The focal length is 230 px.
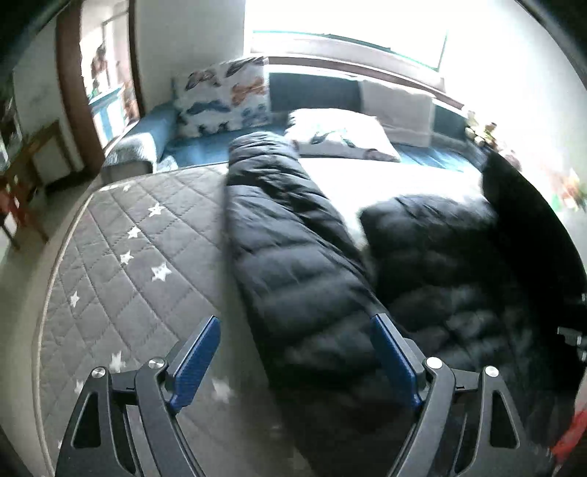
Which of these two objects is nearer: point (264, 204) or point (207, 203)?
point (264, 204)

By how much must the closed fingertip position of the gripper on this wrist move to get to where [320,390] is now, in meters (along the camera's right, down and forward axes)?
(0.022, 0.070, 0.027)

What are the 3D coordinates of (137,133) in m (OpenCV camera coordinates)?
(-0.728, -0.579, 0.775)

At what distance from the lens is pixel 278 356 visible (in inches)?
6.45

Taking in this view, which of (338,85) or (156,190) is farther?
(338,85)

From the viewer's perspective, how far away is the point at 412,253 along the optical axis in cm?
23.3

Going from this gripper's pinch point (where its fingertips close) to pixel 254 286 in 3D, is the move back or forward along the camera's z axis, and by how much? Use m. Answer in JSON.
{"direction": "forward", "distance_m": 0.057}

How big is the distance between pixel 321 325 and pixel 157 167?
1107 millimetres

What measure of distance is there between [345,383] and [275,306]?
83mm

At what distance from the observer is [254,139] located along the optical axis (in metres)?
0.36

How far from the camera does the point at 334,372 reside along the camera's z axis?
0.504 ft

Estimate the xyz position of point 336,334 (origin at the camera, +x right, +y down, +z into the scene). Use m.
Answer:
(0.034, 0.061, 0.168)

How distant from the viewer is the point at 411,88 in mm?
1081

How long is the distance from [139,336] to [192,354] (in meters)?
0.19

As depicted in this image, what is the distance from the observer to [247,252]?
0.21 meters

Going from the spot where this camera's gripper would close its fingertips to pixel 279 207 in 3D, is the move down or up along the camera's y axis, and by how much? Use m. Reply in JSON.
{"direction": "up", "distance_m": 0.089}

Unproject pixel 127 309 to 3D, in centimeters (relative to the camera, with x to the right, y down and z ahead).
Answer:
(-20.3, 6.5, 22.1)

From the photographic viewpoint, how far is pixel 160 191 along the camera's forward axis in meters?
0.34

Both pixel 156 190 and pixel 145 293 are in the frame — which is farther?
pixel 156 190

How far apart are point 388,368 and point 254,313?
117mm

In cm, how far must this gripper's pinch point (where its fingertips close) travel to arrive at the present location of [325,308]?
5.6

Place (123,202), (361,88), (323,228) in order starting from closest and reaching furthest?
(323,228) < (123,202) < (361,88)

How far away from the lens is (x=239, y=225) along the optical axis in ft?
0.77

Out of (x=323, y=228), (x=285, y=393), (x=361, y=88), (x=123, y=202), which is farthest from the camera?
(x=361, y=88)

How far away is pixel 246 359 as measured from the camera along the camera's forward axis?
0.668ft

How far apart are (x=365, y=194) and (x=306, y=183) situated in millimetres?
132

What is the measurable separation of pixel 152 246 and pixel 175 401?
279mm
